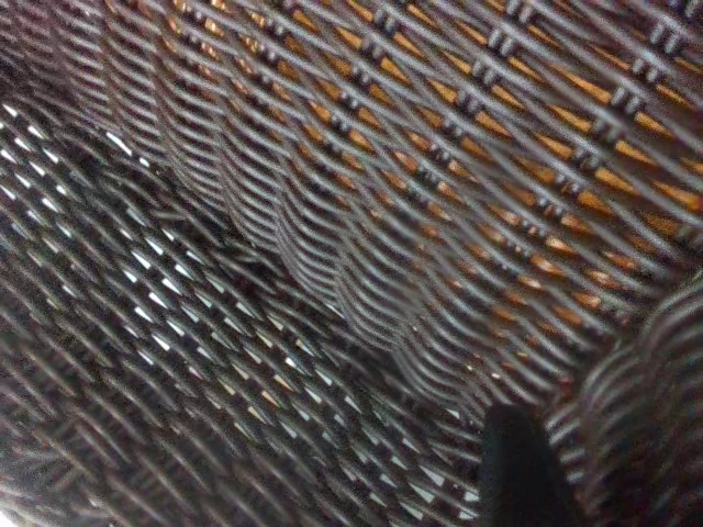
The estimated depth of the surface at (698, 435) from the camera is 12 centimeters.
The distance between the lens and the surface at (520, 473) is 10 centimeters.
